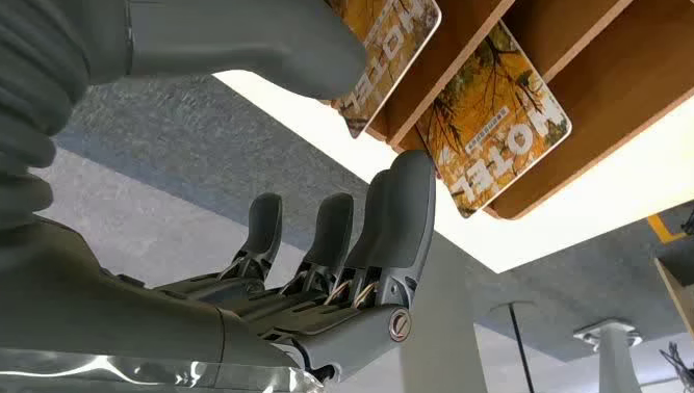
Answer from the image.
Find out if the orange hotel card at pixel 495,129 is farther than 2.5 inches from the camera
True or false? -> True.
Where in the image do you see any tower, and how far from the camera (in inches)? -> Not in frame.
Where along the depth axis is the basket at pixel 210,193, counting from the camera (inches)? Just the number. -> Not in this picture.
